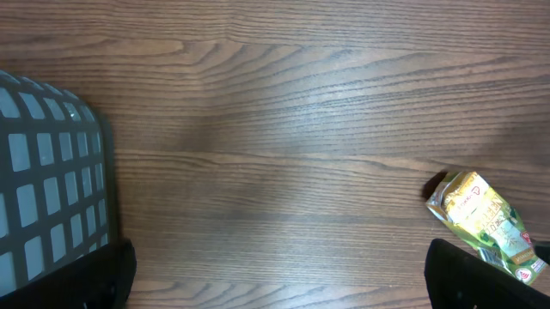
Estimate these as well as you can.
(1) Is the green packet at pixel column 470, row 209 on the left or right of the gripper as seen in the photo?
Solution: Right.
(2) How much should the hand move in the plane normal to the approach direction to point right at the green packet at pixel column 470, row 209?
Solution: Right: 196 mm, then down: 99 mm.
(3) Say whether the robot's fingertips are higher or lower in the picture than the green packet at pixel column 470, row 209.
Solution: Lower.
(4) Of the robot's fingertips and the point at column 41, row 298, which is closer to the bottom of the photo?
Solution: The point at column 41, row 298.
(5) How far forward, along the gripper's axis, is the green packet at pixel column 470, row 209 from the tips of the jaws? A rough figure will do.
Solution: 156 mm.
